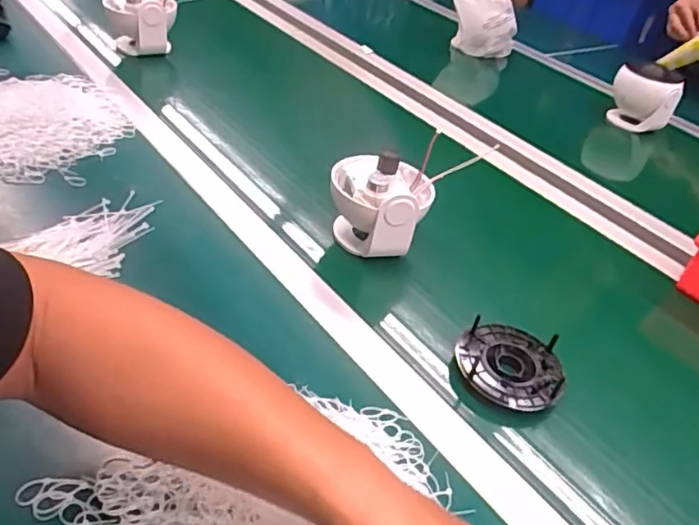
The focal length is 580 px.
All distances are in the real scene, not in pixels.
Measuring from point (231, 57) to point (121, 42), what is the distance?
0.637 feet

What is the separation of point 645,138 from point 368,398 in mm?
884

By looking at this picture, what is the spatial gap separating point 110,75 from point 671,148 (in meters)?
1.19

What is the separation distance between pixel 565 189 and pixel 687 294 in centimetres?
23.5

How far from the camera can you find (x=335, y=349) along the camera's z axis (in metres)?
0.55

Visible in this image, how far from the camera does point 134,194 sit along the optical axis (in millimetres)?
686

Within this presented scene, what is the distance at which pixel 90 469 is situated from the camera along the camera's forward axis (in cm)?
42.1

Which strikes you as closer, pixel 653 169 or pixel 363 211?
pixel 363 211

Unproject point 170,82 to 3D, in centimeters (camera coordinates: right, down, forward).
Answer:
(-33.2, -33.4, 107.6)

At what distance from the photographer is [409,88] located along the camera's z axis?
1118 millimetres

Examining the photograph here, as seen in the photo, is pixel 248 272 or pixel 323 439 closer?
pixel 323 439

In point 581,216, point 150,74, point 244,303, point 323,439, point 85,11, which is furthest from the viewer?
point 85,11

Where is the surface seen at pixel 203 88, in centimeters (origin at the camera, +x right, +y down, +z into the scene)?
(-27.6, -33.0, 109.8)

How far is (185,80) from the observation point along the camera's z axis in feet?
3.55

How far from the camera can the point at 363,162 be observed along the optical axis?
2.238 feet

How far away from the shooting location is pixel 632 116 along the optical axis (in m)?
1.11

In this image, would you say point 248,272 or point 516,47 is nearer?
point 248,272

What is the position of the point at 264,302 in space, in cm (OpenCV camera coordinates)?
(-8.6, 4.0, 58.6)

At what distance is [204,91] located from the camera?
1098 millimetres

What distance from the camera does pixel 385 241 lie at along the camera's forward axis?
2.102 ft

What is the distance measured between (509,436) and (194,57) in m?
0.90

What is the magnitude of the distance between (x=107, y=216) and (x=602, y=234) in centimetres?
63.1

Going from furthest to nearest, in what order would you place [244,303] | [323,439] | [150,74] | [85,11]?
[85,11]
[150,74]
[244,303]
[323,439]
